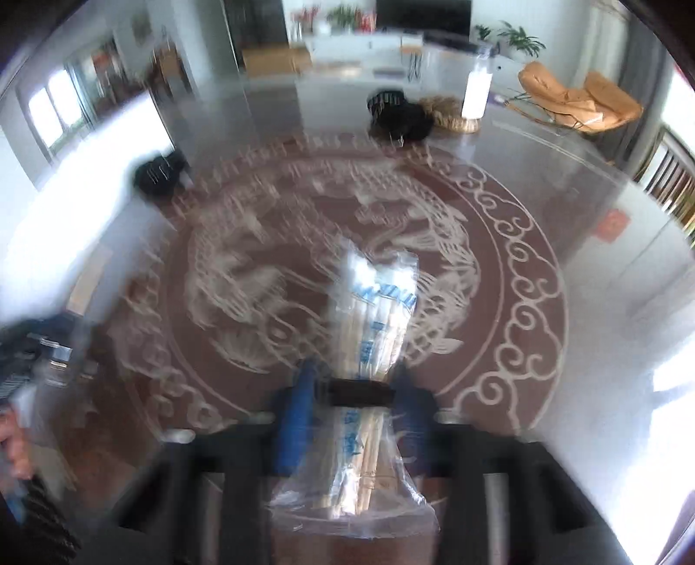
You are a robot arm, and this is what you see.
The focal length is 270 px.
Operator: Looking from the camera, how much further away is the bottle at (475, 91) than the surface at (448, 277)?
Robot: Just about 48 mm.
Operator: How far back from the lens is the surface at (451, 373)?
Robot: The depth is 122 mm.
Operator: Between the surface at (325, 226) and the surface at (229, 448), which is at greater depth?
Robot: The surface at (325, 226), I'd say.
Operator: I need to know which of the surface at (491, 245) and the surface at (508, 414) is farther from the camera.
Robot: The surface at (491, 245) lies farther out.
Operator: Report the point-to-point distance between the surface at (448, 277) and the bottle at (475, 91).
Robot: Looks like 223 mm.
